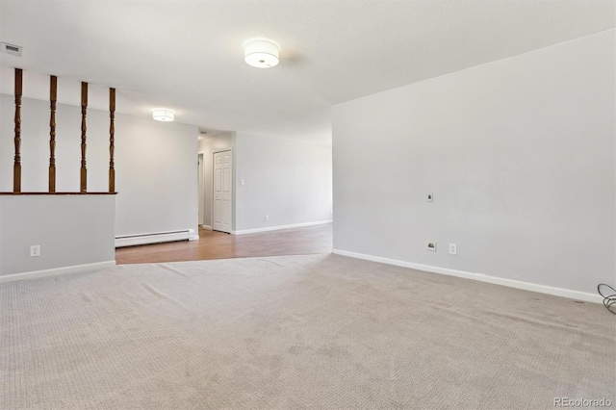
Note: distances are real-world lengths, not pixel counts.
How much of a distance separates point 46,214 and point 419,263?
14.7 ft

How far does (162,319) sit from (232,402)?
1.22 m

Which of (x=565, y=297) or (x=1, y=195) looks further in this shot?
(x=1, y=195)

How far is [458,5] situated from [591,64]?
1.48 meters

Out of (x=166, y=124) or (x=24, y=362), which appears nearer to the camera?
(x=24, y=362)

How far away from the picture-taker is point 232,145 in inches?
281

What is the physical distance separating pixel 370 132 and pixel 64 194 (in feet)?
13.0

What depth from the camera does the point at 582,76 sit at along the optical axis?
2752 mm

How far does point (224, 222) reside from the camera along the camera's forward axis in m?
7.47

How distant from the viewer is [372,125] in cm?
434

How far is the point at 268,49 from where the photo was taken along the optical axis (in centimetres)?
274

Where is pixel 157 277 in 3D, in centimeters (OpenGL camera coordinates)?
(-172, -83, -353)

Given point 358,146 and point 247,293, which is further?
point 358,146

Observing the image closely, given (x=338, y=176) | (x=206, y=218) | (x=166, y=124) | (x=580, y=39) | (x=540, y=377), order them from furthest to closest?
(x=206, y=218)
(x=166, y=124)
(x=338, y=176)
(x=580, y=39)
(x=540, y=377)

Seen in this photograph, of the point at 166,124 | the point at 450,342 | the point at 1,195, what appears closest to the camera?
the point at 450,342

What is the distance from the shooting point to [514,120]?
122 inches

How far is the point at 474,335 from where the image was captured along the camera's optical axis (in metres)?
2.10

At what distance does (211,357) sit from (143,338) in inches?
22.8

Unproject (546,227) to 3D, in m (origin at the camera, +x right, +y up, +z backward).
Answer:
(2.27, -0.22, -2.95)

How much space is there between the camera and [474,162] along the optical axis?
3.40 metres

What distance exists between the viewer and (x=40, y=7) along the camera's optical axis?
2.29 meters

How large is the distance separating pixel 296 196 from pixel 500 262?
18.5ft

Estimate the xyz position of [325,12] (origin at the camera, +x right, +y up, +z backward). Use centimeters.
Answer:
(13, 145, -233)
